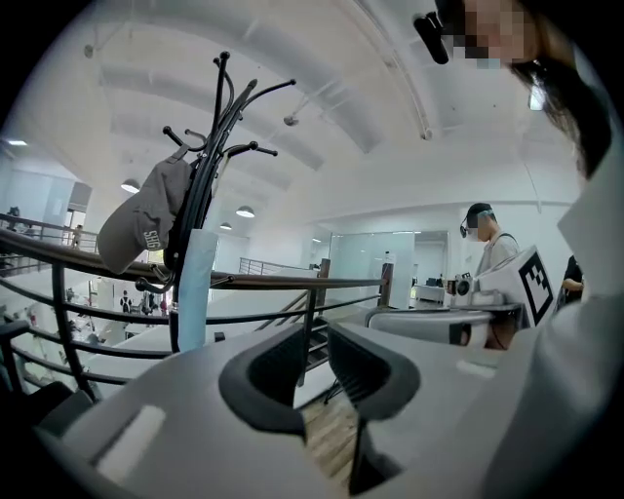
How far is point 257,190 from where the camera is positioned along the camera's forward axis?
174.49 inches

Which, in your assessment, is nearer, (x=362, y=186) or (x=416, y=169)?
(x=416, y=169)

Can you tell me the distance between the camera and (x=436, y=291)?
4.861m

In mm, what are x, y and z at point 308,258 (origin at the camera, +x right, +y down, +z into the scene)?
(-143, 210, 4175)

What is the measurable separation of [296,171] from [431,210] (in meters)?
3.322

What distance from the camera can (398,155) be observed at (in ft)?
7.188

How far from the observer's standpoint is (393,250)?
3.834 m

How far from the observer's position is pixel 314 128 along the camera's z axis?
2300 millimetres

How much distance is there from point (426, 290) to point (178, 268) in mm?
7191

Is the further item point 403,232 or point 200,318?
point 403,232

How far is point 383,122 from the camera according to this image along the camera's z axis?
6.071 feet

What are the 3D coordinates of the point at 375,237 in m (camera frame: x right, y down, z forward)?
(1.884, -0.429, 4.234)

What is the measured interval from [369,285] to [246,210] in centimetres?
359.4

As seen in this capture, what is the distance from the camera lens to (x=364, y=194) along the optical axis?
2.641 m

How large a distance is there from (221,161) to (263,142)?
3410 millimetres

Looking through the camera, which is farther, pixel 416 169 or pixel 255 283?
pixel 416 169

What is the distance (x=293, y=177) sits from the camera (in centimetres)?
400.8

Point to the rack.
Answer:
(222, 118)
